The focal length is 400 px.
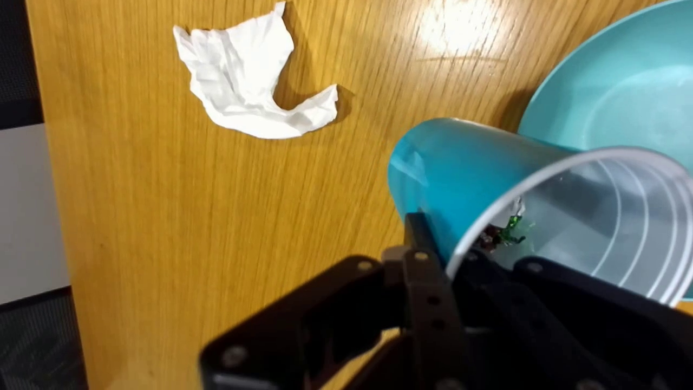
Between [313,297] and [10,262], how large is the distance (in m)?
1.23

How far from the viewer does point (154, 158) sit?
1.854 feet

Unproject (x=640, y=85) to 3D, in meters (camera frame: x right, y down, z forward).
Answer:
(0.199, -0.076, 0.272)

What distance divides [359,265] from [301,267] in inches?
15.45

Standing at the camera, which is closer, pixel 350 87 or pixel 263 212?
pixel 350 87

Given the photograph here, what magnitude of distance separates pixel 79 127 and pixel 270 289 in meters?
0.41

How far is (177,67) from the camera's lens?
1.566ft

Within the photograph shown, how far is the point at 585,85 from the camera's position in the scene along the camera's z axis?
0.28 meters

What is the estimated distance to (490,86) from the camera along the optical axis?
1.057 ft

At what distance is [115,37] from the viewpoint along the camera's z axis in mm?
512

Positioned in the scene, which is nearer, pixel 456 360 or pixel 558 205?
pixel 456 360

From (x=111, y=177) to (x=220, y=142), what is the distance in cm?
27.2

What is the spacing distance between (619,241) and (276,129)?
30.7cm

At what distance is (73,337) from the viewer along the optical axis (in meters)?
1.07

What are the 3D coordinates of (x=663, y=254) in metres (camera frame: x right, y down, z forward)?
(0.118, 0.022, 0.150)

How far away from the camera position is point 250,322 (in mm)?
97

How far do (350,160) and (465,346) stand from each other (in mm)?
338

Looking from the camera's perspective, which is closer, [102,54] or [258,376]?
[258,376]

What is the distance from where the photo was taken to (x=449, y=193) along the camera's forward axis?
142mm

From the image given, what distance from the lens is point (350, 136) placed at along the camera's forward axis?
40.1 cm

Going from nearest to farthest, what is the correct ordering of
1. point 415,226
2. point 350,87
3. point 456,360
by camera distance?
point 456,360, point 415,226, point 350,87

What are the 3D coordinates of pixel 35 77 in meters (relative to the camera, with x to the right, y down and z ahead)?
(-0.534, -0.201, 0.675)

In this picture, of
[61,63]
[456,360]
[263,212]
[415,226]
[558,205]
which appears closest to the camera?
[456,360]
